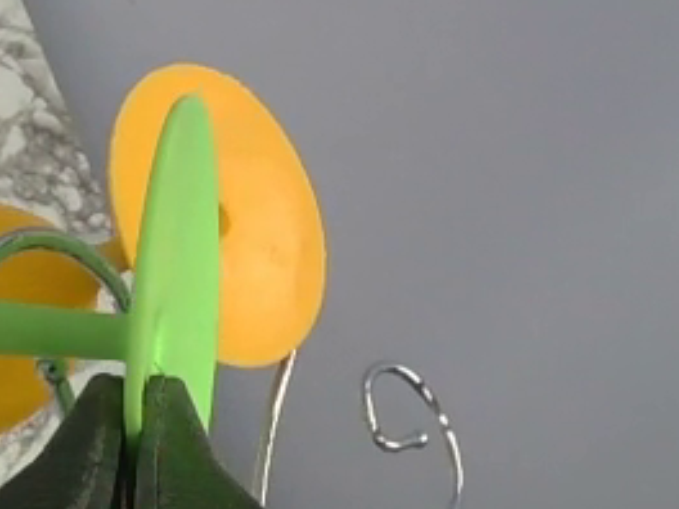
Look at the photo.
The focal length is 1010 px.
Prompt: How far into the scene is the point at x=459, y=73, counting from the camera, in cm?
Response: about 76.8 centimetres

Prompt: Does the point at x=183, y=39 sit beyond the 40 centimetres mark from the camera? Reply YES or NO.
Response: YES

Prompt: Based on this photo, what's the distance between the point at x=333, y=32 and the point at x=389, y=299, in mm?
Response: about 217 millimetres

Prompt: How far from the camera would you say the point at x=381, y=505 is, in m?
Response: about 0.887 metres

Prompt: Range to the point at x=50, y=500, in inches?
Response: about 3.7 inches

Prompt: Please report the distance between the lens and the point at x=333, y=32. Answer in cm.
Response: about 78.7 centimetres

